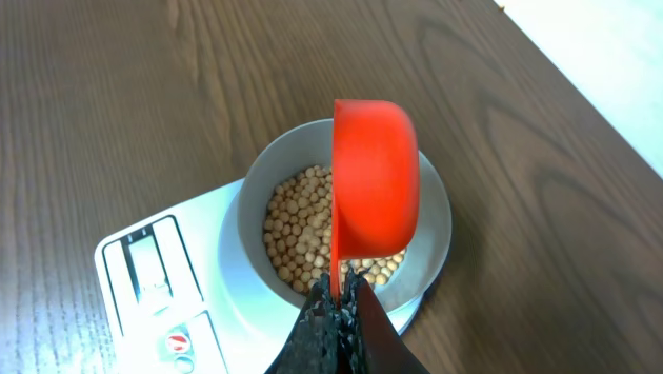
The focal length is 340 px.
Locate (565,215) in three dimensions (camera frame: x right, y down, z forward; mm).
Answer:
(205, 25, 297)

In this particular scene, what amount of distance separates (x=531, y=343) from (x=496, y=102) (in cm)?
22.0

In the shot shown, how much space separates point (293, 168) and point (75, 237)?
0.179 meters

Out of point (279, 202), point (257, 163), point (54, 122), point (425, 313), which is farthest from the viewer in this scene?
point (54, 122)

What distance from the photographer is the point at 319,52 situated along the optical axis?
350mm

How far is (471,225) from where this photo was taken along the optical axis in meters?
0.285

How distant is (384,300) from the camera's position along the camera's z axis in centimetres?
19.5

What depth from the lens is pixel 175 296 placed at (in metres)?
0.228

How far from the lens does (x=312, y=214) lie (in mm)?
227

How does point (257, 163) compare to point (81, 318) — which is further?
point (81, 318)

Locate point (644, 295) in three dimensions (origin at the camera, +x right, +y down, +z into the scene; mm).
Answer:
(252, 87, 274)

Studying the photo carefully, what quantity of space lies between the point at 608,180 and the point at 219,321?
356mm

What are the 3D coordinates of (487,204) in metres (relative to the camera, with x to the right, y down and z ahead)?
(0.135, 0.015, 0.295)

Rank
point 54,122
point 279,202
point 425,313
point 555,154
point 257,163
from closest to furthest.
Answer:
point 257,163
point 279,202
point 425,313
point 54,122
point 555,154

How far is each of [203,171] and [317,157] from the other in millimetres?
110

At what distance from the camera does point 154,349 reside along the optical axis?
0.217 metres

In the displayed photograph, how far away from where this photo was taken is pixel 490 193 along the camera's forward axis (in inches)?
11.78

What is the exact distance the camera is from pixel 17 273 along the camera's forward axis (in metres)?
0.244

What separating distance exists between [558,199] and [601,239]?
1.82 inches

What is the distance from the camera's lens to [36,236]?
0.255m

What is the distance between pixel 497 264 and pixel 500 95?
175 millimetres

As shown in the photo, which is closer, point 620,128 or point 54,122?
point 54,122

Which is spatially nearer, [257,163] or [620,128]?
[257,163]
